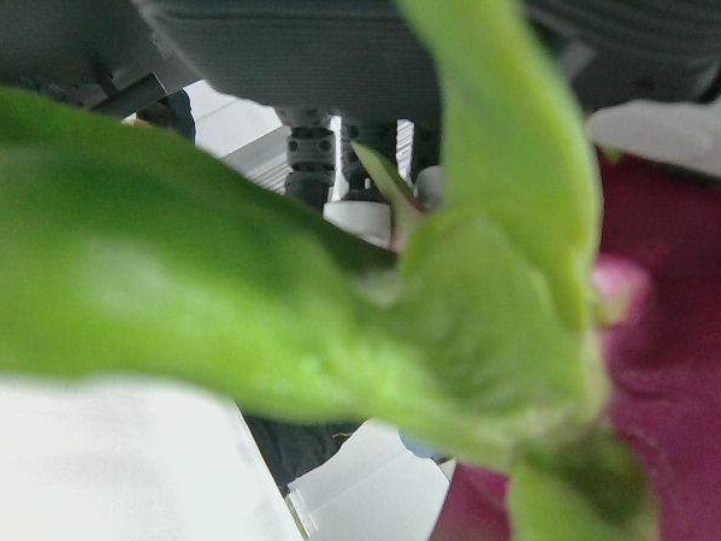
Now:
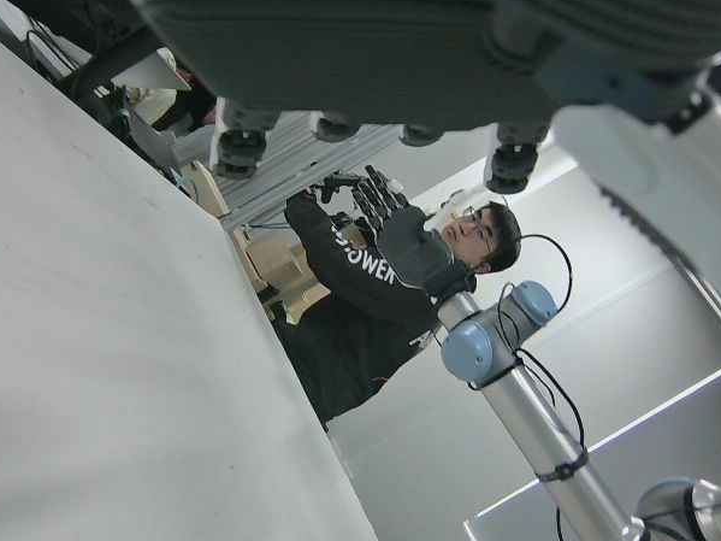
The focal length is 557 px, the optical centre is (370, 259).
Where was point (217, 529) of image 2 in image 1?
out of view
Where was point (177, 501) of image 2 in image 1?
out of view
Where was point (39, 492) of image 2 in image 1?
out of view
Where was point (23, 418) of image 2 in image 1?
out of view
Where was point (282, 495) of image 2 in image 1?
out of view
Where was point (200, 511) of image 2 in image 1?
out of view
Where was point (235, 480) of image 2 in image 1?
out of view
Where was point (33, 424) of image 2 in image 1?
out of view
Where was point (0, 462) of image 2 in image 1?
out of view
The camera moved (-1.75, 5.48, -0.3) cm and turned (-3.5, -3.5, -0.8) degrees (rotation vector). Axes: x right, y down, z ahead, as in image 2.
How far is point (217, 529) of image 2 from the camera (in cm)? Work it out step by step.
In image 1: out of view, so can't triangulate
Depth by eye ≈ 58.6 cm
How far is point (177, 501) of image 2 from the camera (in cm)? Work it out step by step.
In image 1: out of view, so can't triangulate
Depth by eye ≈ 54.2 cm
